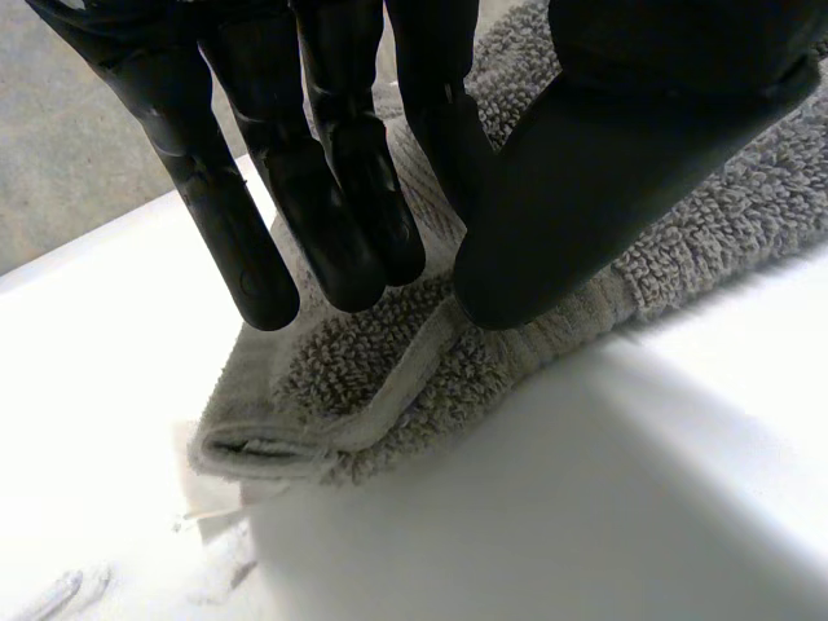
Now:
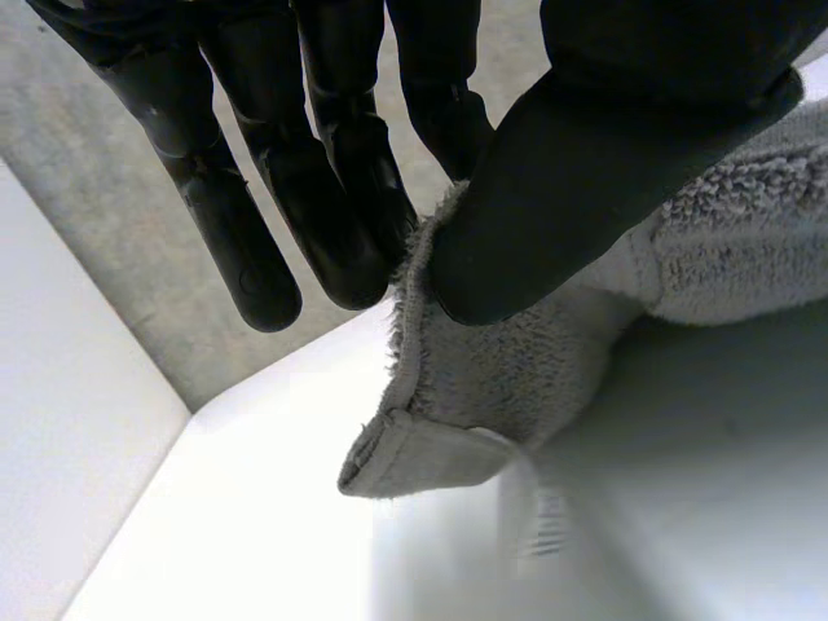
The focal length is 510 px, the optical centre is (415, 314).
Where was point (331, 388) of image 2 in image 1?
[120, 259]
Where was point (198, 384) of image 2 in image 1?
out of view
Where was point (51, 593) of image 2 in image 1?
out of view
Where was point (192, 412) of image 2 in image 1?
out of view
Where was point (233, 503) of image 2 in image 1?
out of view
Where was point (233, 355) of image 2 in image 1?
[15, 229]
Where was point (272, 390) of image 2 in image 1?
[58, 266]
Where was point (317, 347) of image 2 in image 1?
[123, 222]
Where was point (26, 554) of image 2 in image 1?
out of view
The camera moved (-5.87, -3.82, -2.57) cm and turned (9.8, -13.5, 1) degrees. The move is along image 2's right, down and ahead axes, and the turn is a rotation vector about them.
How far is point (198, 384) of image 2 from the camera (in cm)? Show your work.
In image 1: out of view, so can't triangulate
Estimated depth ≈ 69.0 cm
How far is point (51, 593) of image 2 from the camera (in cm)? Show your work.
In image 1: out of view, so can't triangulate
Estimated depth ≈ 35.3 cm
